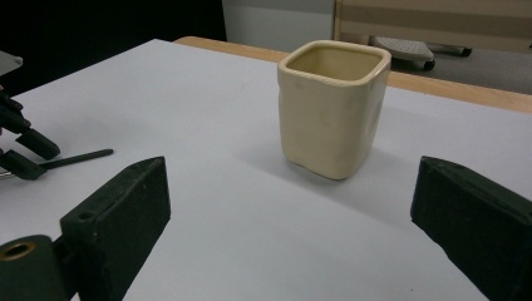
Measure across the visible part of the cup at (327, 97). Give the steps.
Real size ≈ 12.7 cm
Edges: (314, 172), (338, 41)
Size in pixels = √((338 - 314)² + (172 - 41)²) = 133 px
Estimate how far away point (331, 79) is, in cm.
20.1
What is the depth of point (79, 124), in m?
0.388
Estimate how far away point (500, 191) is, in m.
0.070
